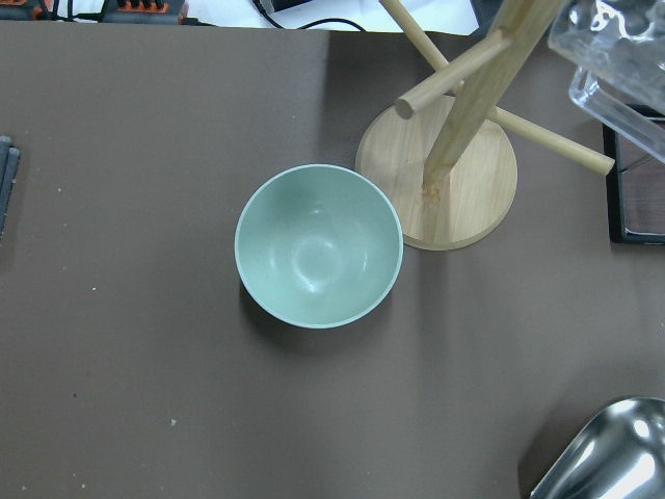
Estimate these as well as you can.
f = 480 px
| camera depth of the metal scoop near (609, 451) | 38.7 cm |
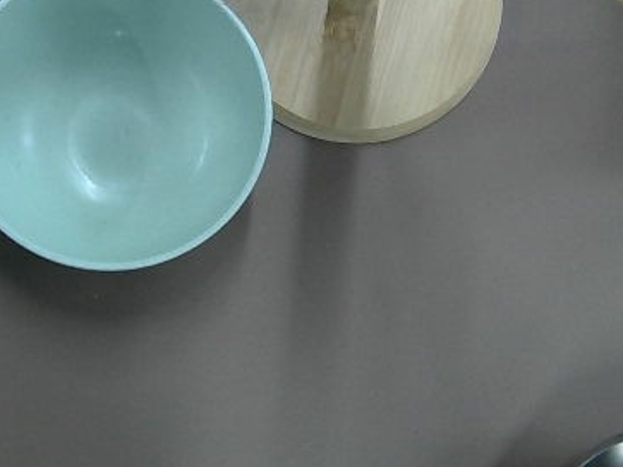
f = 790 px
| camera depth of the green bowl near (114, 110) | 37.7 cm |
